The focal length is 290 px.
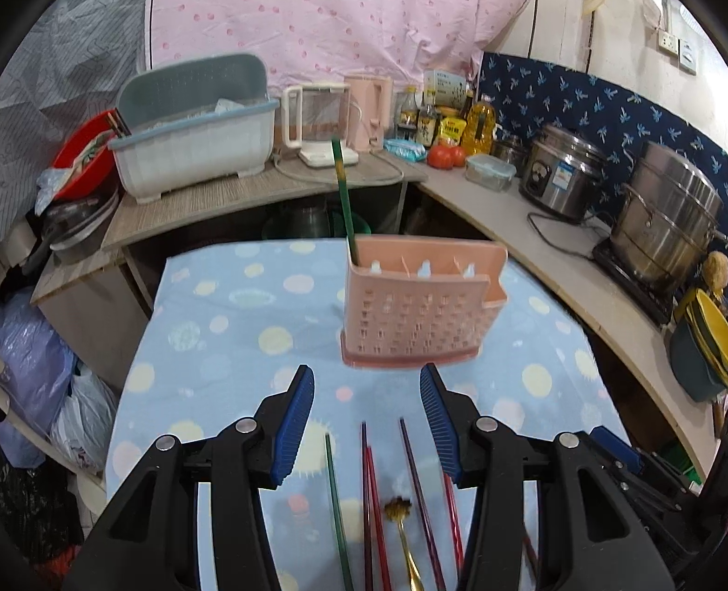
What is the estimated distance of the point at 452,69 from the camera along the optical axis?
0.93 m

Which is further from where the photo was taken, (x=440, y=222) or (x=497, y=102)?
(x=497, y=102)

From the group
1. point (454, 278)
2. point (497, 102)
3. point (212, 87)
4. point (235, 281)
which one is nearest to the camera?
point (454, 278)

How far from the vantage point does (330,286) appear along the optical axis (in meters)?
0.45

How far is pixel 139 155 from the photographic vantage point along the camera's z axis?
1.343 feet

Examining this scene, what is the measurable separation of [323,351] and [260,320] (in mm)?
105

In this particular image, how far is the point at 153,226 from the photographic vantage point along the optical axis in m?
0.44

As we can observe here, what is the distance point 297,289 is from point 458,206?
448mm

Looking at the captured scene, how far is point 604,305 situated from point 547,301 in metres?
0.15

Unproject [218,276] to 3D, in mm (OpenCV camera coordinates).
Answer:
(-249, -33, 445)

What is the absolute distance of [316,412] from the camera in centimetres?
29.8

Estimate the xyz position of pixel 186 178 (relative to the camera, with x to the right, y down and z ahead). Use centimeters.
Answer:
(-40.6, -26.8, 52.6)

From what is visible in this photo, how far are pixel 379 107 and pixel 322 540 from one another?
922 millimetres

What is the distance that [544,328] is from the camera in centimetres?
42.0

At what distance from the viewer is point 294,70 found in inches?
26.22

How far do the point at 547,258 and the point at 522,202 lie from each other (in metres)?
0.31

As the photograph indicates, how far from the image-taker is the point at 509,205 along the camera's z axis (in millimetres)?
708

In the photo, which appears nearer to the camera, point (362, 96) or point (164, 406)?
point (164, 406)

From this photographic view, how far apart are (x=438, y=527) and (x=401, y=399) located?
159 mm

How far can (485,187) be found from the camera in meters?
0.78

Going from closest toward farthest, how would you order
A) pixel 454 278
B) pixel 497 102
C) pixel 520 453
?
pixel 520 453, pixel 454 278, pixel 497 102

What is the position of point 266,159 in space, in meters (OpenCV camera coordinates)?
(-0.240, -0.334, 0.617)

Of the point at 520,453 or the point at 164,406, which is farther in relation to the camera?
the point at 164,406
